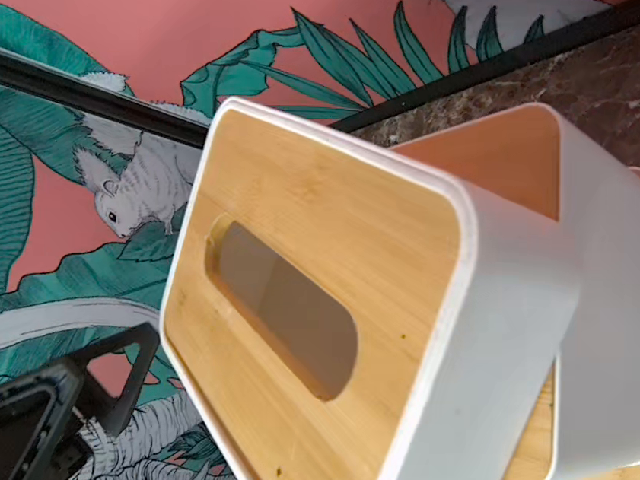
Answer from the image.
1. does the point at column 456, row 340 exceed 3 in in distance from the camera
True or false?
true
2. What depth does the camera see the point at column 157, row 67 at (inches)?
28.0
3. I'm wondering how far the point at column 187, row 422 is from the point at column 192, row 141. (Unit: inches)
17.2
4. Depth ordering question: the point at column 317, row 417 in front of the point at column 187, row 422 relative to the camera? True or false?
true
5. how about the point at column 347, row 73, is it farther than 10 in from the camera
True or false?
true
6. Which of the point at column 192, row 141 or the point at column 230, row 438 is the shorter distance from the camera?
point at column 230, row 438
7. Not the pixel distance, the real one: how far is the point at column 347, row 73 from the point at column 230, row 438 (inches)?
21.1
8. What is the direct line distance between the point at column 456, row 340 and the point at column 157, row 67 (inches)?
26.7
